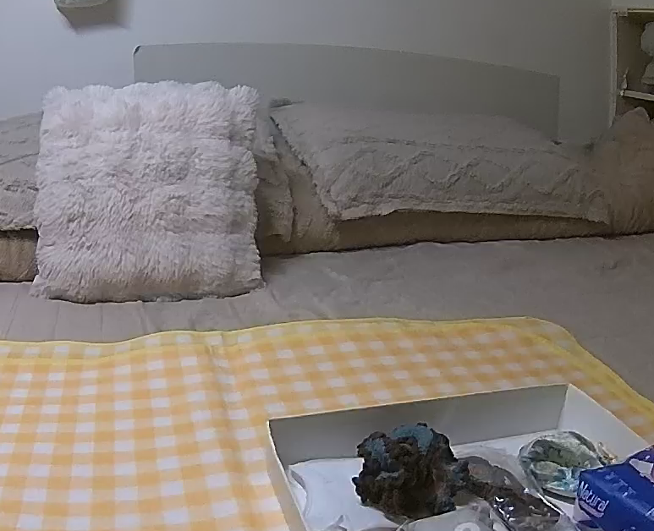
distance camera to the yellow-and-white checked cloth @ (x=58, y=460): 51.6 centimetres
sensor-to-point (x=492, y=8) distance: 160.7 centimetres
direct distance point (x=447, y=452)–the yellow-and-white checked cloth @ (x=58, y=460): 34.6 centimetres
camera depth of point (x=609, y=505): 40.9 centimetres
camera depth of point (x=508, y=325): 87.3 centimetres
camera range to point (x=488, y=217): 129.7 centimetres
